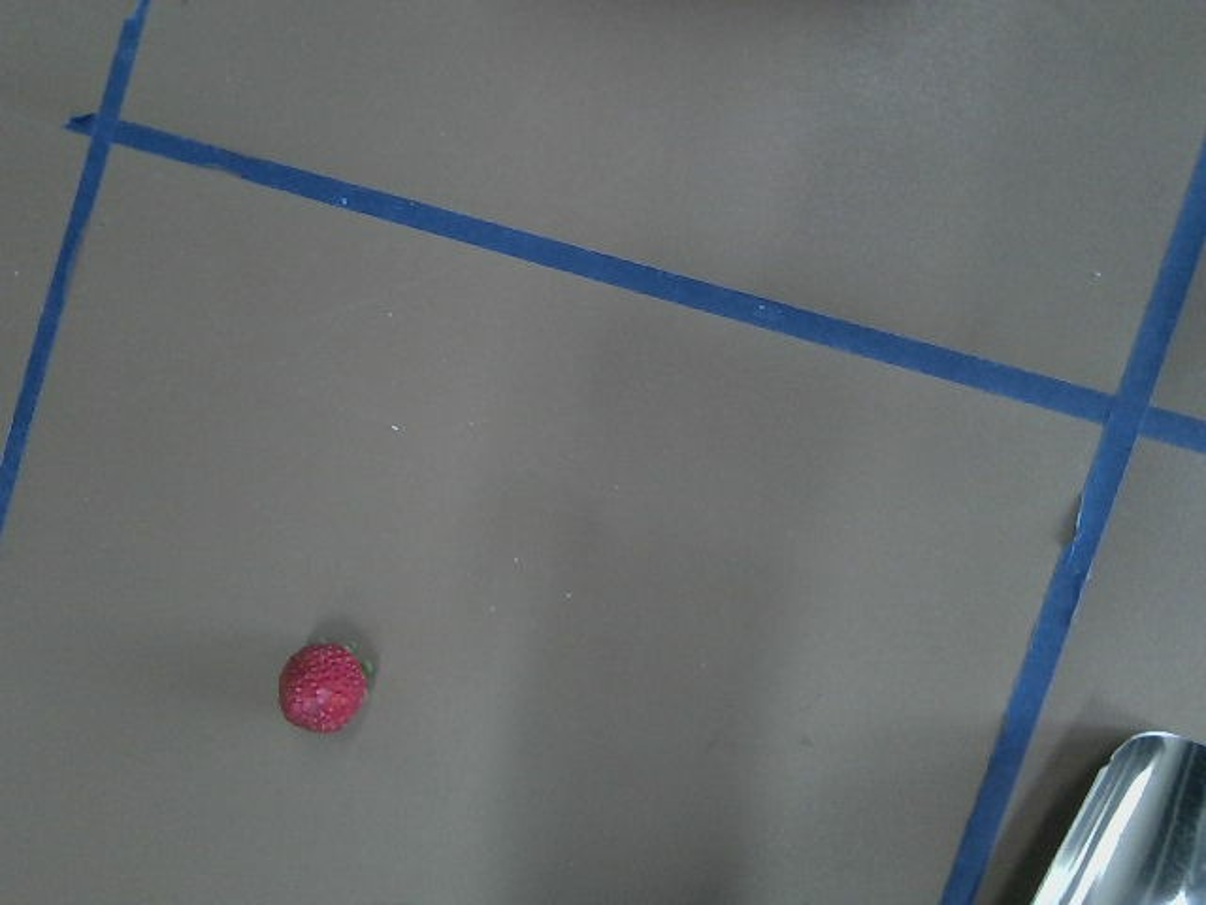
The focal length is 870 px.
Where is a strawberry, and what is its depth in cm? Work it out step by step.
Pixel: (325, 683)
Opposite edges: (323, 643), (323, 732)
Apparent size = 732 - 643 = 89 px
Physical size: about 3.1 cm
Distance from the camera = focal length * physical size / apparent size = 870 * 3.1 / 89 = 30.3 cm
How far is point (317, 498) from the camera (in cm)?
33.4
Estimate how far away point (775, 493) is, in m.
0.301
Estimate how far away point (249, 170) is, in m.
0.339
